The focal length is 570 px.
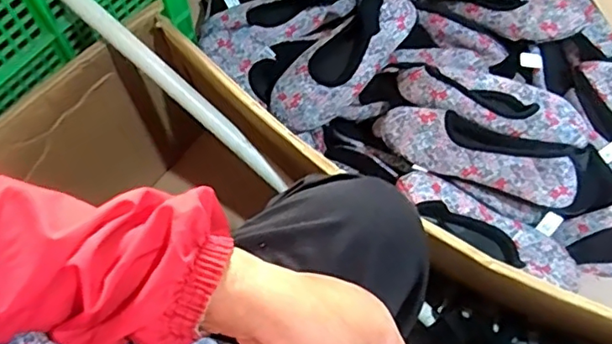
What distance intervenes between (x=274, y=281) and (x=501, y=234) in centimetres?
49.6

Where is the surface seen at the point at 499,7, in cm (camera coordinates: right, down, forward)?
(29.3, -24.8, 85.0)

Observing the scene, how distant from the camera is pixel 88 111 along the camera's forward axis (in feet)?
2.259

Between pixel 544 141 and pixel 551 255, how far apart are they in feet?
0.489

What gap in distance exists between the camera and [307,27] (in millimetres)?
911

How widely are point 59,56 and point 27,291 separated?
0.451 metres

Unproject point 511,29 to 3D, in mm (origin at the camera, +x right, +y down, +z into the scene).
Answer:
(308, -213, 844)

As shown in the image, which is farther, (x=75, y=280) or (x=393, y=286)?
(x=393, y=286)

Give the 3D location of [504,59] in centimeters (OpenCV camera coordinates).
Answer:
(30.2, -17.0, 85.6)

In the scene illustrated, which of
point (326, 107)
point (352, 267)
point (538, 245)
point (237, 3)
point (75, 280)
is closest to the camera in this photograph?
point (75, 280)

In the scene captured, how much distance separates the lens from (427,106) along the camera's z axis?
2.568ft

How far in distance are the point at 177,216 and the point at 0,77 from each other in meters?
0.423

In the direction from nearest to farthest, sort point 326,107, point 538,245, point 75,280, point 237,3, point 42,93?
point 75,280
point 42,93
point 538,245
point 326,107
point 237,3

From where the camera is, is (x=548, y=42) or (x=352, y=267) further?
(x=548, y=42)

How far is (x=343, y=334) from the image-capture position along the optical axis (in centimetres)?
31.5

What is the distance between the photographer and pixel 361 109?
0.847 m

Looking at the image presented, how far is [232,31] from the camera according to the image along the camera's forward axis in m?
0.877

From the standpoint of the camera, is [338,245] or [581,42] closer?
[338,245]

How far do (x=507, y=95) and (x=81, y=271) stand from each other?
637 millimetres

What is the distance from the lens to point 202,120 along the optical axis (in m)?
0.670

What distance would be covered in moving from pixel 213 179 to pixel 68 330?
2.126 ft

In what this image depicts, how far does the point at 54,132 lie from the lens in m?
0.666

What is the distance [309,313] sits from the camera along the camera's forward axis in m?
0.313
